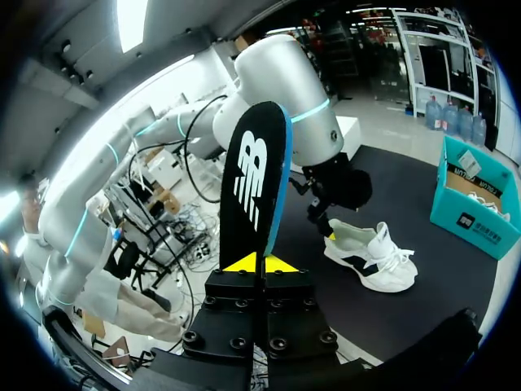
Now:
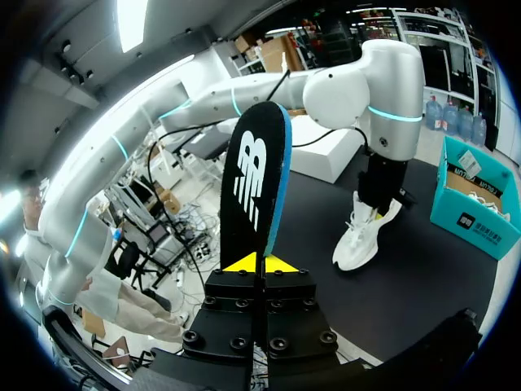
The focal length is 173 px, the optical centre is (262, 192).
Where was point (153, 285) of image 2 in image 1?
[153, 285]
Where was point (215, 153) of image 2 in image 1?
[215, 153]
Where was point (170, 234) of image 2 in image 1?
[170, 234]
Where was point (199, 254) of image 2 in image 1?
[198, 254]
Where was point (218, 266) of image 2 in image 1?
[218, 266]
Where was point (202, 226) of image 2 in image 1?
[202, 226]
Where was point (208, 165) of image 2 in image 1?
[208, 165]
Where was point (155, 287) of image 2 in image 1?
[154, 287]
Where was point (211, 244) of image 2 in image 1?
[211, 244]
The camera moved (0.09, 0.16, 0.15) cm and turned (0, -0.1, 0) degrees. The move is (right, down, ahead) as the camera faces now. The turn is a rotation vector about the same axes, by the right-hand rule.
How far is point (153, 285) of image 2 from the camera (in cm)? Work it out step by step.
Same point in image 1: (153, 285)
Lens distortion: too large to triangulate
Depth ≈ 158.0 cm
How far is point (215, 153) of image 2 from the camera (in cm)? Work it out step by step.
Same point in image 1: (215, 153)
Lens distortion: small
Corrected for the turn = (215, 153) rotated by (0, 0.1, 0) degrees = (215, 153)
Shift in x = 215 - 215 = 0 px, too small to triangulate
Depth ≈ 155.9 cm
